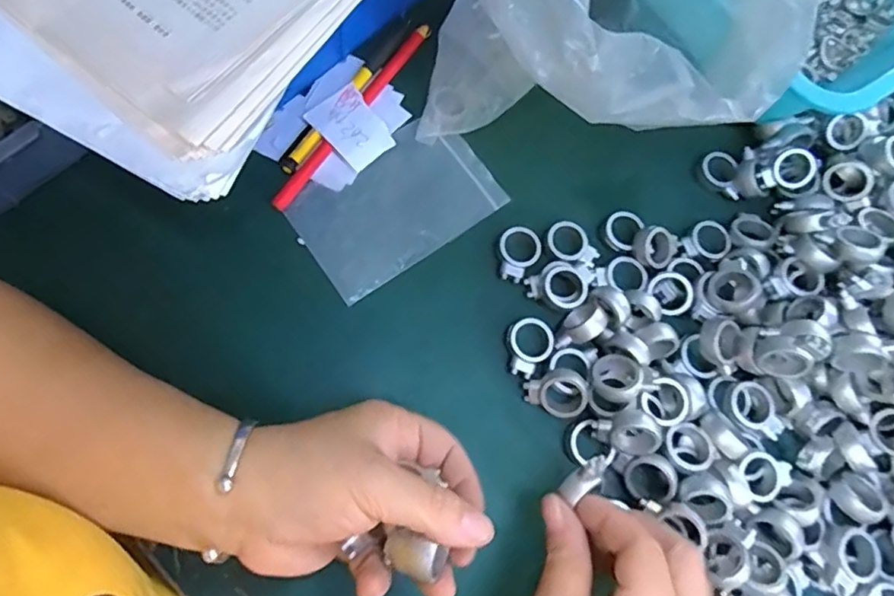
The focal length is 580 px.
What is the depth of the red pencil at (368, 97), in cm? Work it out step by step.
Edge pixels: (421, 26), (273, 207)
True size parallel to the image plane ≈ 15.3 cm
Size in pixels = √((421 - 273)² + (207 - 26)²) = 234 px
Distance = focal length · true size / size in pixels = 580 · 15.3 / 234 = 37.9 cm
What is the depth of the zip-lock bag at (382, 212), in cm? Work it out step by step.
Edge pixels: (312, 256), (474, 152)
True size parallel to the image plane ≈ 12.1 cm
Size in pixels = √((474 - 312)² + (256 - 152)²) = 193 px
Distance = focal length · true size / size in pixels = 580 · 12.1 / 193 = 36.4 cm
